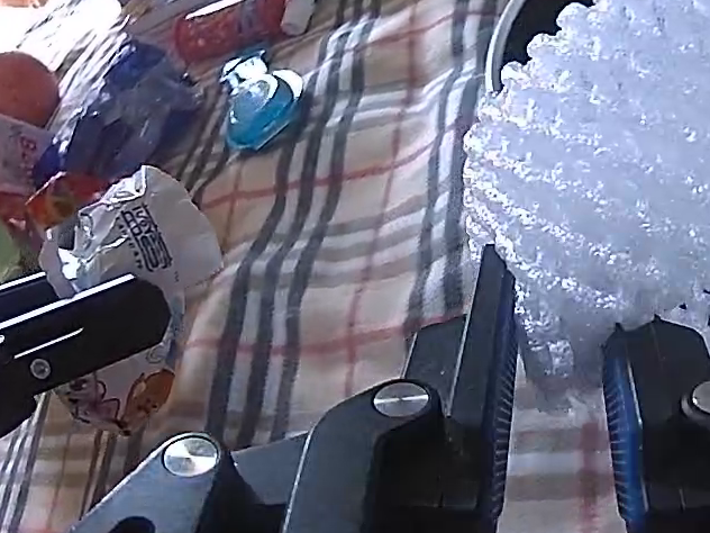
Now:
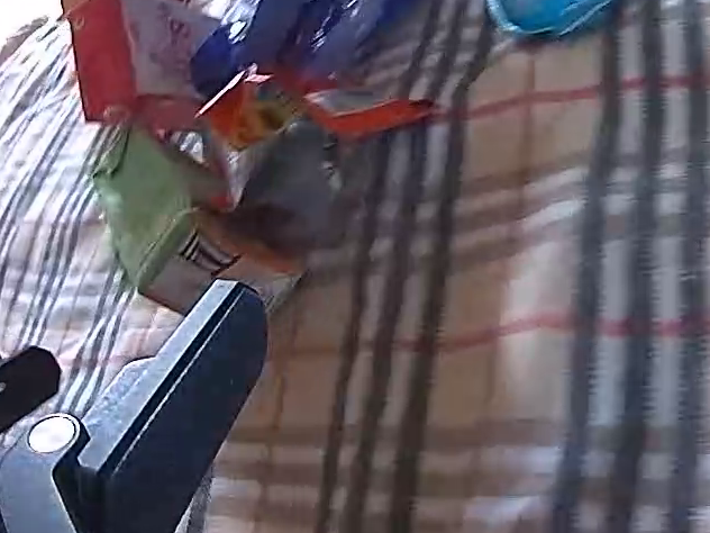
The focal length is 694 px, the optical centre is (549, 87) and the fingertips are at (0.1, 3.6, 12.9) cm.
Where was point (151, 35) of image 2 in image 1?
[4, 149]
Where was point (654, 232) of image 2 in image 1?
[276, 285]
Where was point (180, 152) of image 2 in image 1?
[20, 233]
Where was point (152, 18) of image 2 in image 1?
[6, 136]
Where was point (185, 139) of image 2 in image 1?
[20, 224]
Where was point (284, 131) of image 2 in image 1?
[75, 216]
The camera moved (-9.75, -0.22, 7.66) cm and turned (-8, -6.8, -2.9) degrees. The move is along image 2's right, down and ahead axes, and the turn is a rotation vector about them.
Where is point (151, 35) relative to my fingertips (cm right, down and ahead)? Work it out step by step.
Match in image 1: (4, 149)
Lens distortion: too large to triangulate
Estimated depth ~ 23.7 cm
Right of the camera ~ -15.5 cm
Down from the camera ~ -2.0 cm
From the fingertips = (right, down, depth) - fingertips = (-15.5, -2.0, 23.7) - (0.1, 3.6, 12.9) = (-15.6, -5.6, 10.8) cm
Between the fingers? no
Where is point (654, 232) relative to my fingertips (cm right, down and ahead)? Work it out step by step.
Match in image 1: (276, 285)
Lens distortion: too large to triangulate
Estimated depth ~ 16.7 cm
Right of the camera = (x - centre x) * depth / focal length = (654 - 549) * 16.7 / 694 = 2.5 cm
Down from the camera = (y - centre y) * depth / focal length = (232 - 87) * 16.7 / 694 = 3.5 cm
From the fingertips = (right, down, depth) - fingertips = (2.5, 3.5, 16.7) - (0.1, 3.6, 12.9) = (2.4, -0.1, 3.8) cm
Between the fingers? no
